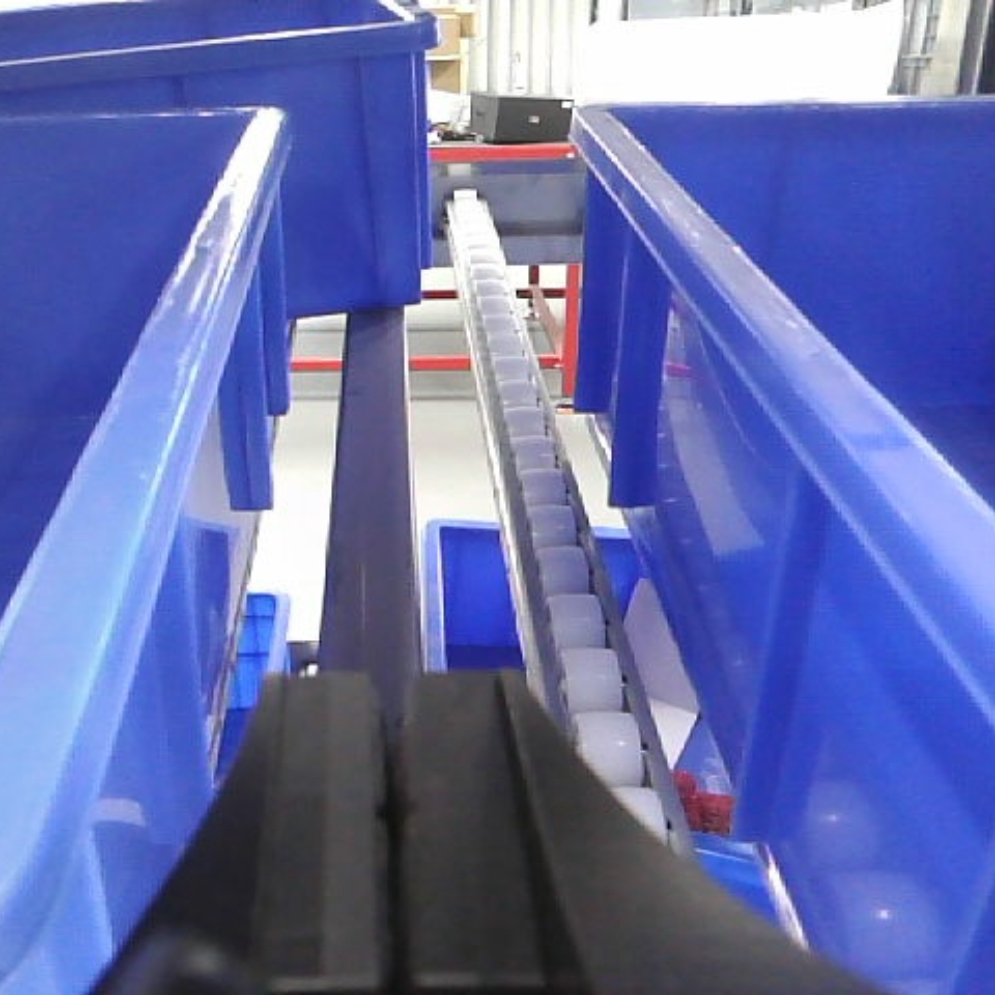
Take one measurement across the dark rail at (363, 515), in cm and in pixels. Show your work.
Physical size ≈ 3.9 cm
Edges: (330, 515), (413, 515)
Size in the image = 413 - 330 = 83 px
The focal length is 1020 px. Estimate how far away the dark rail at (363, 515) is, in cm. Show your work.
Distance from the camera = focal length * physical size / size in the image = 1020 * 3.9 / 83 = 47.9 cm
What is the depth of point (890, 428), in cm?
21.6
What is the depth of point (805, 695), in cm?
28.0
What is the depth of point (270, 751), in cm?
9.4
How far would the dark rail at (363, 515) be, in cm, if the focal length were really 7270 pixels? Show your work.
Distance from the camera = focal length * physical size / size in the image = 7270 * 3.9 / 83 = 341.6 cm
